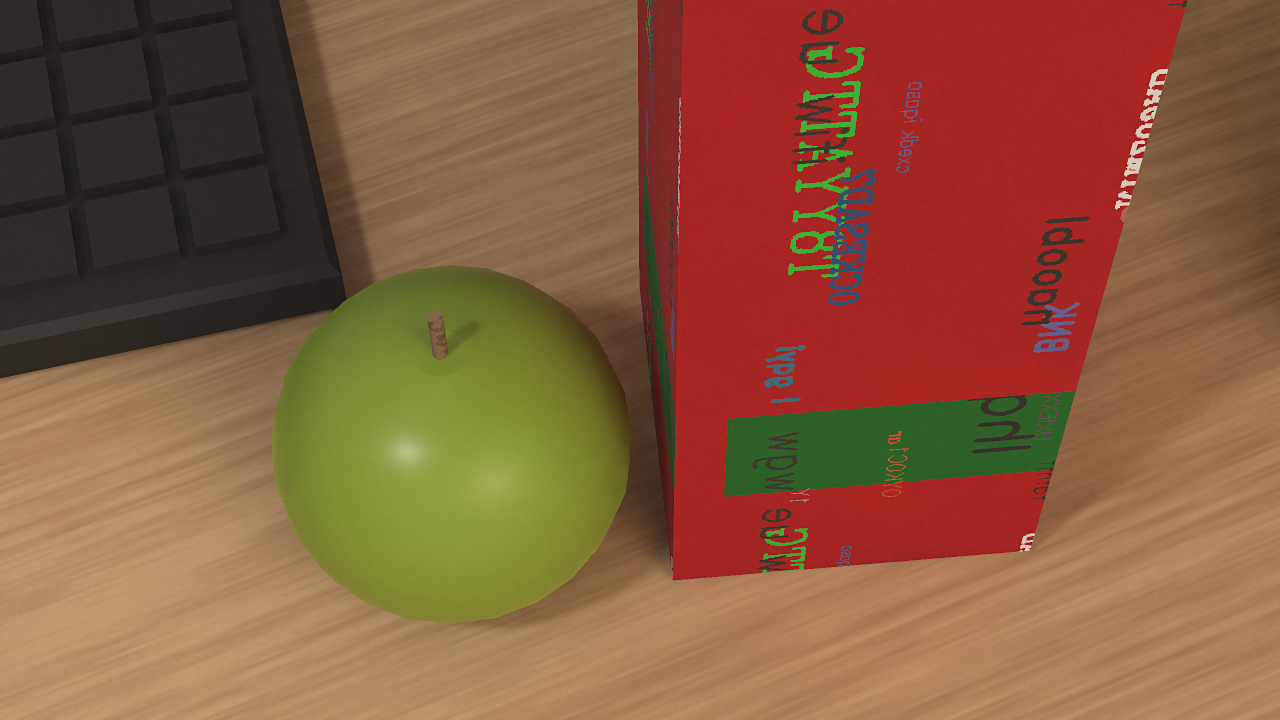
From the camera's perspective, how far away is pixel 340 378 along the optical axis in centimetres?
37.7

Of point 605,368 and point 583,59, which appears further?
point 583,59

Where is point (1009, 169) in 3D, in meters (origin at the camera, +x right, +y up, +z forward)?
(0.051, 0.026, 0.322)

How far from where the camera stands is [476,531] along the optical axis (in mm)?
372

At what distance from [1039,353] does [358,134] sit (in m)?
0.17

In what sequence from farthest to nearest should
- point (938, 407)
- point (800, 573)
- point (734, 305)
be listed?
1. point (800, 573)
2. point (938, 407)
3. point (734, 305)

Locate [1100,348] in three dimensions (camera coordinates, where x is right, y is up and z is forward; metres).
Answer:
(0.088, 0.002, 0.443)

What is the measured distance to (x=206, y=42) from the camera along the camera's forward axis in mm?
463

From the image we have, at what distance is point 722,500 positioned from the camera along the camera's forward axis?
0.39 metres

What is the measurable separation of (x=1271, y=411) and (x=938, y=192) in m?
0.14

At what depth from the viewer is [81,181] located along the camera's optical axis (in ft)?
1.46

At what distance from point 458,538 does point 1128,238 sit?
16.0cm

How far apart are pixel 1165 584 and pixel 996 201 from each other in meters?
0.12

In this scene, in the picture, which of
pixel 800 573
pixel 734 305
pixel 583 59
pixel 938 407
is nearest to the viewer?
pixel 734 305

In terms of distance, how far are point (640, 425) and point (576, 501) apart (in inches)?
2.23

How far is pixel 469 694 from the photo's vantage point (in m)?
0.40

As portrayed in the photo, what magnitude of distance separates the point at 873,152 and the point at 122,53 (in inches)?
7.90

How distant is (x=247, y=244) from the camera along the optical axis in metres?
0.44

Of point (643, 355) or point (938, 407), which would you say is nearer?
point (938, 407)

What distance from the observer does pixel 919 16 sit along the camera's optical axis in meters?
0.29

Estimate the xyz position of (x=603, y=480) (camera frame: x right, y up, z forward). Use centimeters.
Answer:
(-0.6, -2.0, 38.4)

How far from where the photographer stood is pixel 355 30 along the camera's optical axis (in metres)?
0.49
